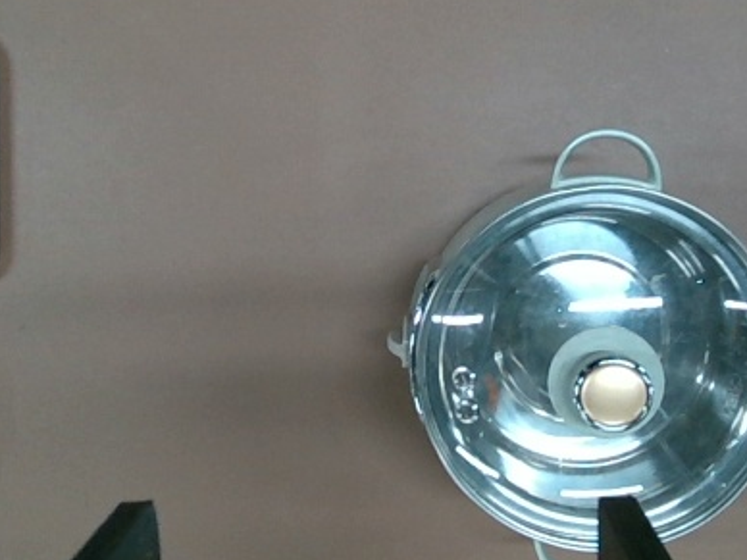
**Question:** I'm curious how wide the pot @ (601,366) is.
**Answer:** 24.1 centimeters.

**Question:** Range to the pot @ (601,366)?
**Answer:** 43.9 centimeters.

